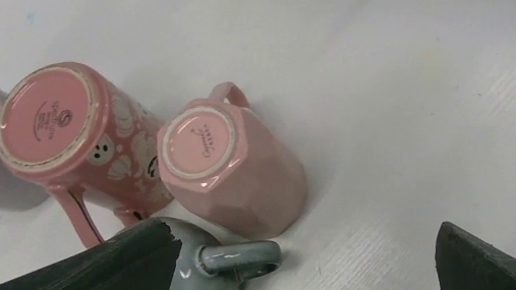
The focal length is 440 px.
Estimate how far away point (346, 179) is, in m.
0.35
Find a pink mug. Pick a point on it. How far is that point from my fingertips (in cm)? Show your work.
Where the fingertips would meet: pixel (302, 227), depth ~ 14.9 cm
Pink mug: pixel (230, 169), depth ~ 25.5 cm
Ahead = object depth - fingertip depth = 25.5 - 14.9 = 10.6 cm
Right of the fingertips ~ -4.5 cm
Down from the fingertips ~ -2.2 cm
Straight-line distance = sqrt(ahead**2 + right**2 + down**2) = sqrt(10.6**2 + (-4.5)**2 + (-2.2)**2) = 11.7 cm
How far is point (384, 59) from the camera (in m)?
0.38
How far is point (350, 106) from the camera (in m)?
0.37
